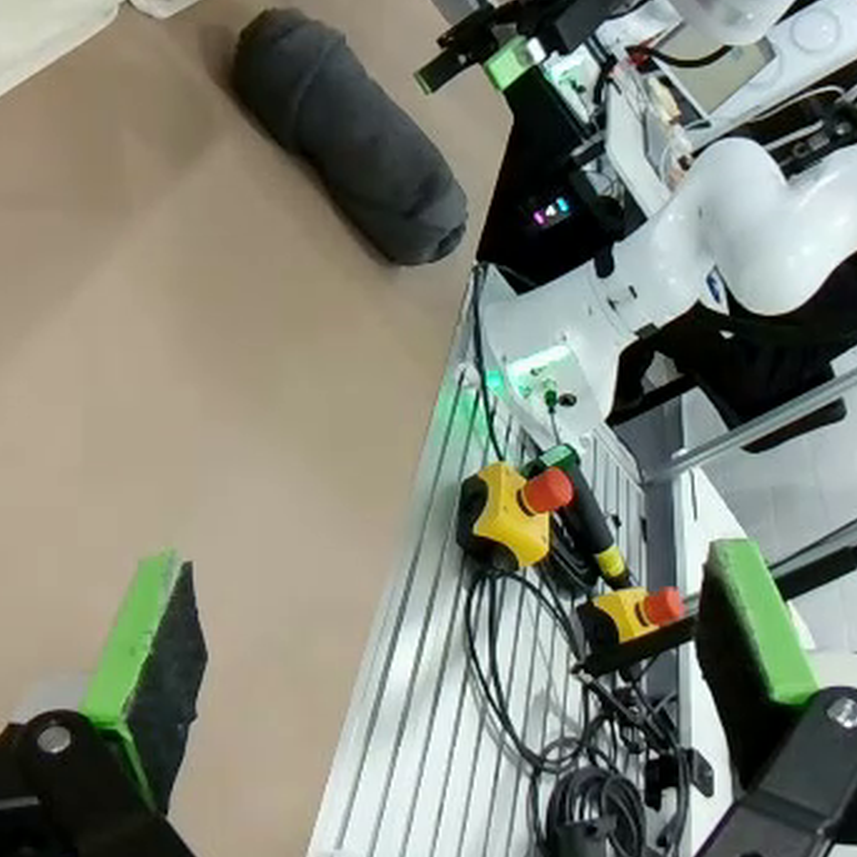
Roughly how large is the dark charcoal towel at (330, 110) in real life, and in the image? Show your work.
Real size ~ 21.3 cm
Edges: (250, 24), (455, 244)
Apparent size = sqrt((455 - 250)**2 + (244 - 24)**2) = 301 px
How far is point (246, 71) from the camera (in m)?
0.588
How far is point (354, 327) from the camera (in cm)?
58.4
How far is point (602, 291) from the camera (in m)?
1.024
